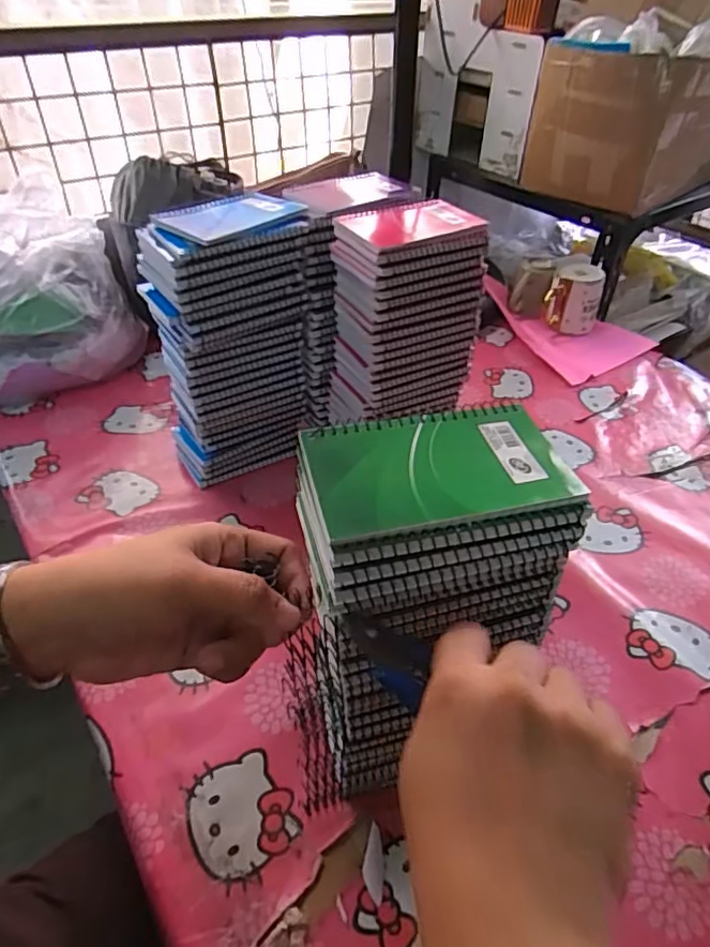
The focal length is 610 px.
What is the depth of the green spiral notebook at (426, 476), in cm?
31.5
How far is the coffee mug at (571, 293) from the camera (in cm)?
100.3
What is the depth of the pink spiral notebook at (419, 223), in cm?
59.5
